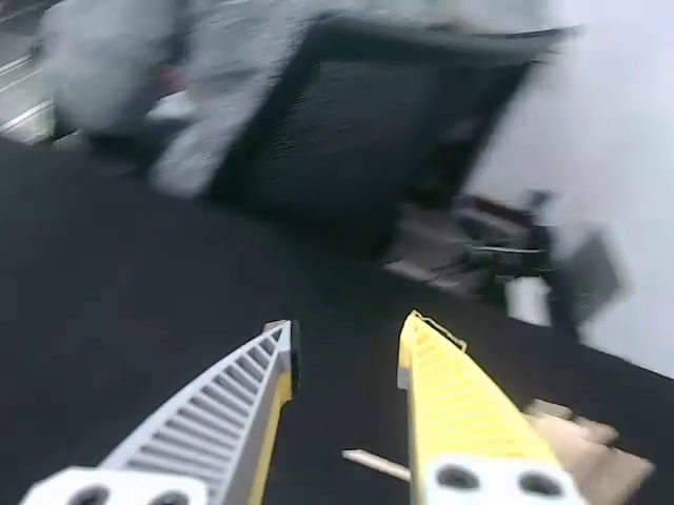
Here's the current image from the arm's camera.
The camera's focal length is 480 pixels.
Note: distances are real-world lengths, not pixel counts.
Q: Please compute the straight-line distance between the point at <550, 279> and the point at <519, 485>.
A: Around 1.44 meters
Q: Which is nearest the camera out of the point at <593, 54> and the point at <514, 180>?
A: The point at <593, 54>
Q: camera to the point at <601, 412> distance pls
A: Around 0.47 meters
